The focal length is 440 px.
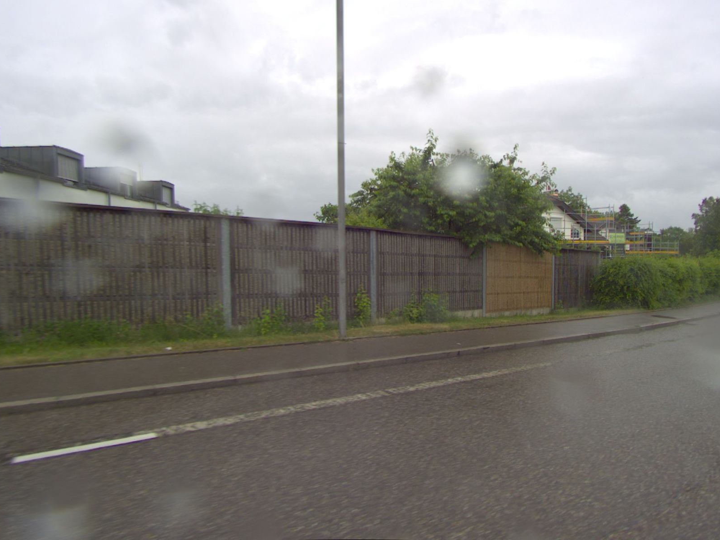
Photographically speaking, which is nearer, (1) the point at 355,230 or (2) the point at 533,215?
(1) the point at 355,230

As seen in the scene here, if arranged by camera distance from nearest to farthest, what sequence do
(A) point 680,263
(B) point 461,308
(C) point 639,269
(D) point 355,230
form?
1. (D) point 355,230
2. (B) point 461,308
3. (C) point 639,269
4. (A) point 680,263

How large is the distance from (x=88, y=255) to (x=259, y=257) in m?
3.12

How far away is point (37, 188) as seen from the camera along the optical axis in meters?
18.2

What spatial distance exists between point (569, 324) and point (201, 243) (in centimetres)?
981

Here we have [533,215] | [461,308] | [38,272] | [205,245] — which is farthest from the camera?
[533,215]

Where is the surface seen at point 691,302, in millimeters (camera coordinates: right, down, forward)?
(16287, 1538, 21863)

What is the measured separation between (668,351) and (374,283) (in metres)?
6.40

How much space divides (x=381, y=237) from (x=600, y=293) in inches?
507

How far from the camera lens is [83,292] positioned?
25.7 feet

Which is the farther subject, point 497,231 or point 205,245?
point 497,231

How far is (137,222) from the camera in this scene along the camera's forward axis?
8.20 meters

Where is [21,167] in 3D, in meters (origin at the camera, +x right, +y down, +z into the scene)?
(-13.64, -3.97, 17.78)

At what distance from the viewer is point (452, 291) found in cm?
1338

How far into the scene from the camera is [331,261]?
10.4m

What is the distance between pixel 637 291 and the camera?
18.7 m

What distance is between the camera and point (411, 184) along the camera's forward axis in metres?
13.2

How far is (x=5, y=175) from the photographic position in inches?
658

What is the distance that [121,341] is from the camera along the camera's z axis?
25.1 feet

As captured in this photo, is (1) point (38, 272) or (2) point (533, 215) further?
(2) point (533, 215)

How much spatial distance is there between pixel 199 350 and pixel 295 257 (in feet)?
11.0

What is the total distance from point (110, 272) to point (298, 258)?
370cm

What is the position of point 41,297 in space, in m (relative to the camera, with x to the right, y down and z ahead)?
(-5.39, 0.45, 7.46)
